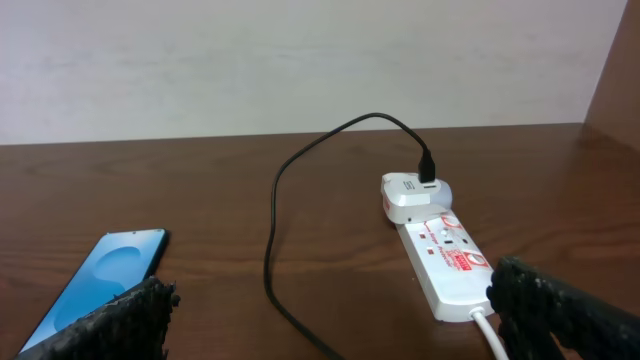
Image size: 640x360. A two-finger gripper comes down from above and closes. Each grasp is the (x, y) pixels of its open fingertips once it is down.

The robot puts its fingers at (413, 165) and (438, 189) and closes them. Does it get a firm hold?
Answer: Yes

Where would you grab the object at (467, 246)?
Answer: [[397, 243], [476, 236]]

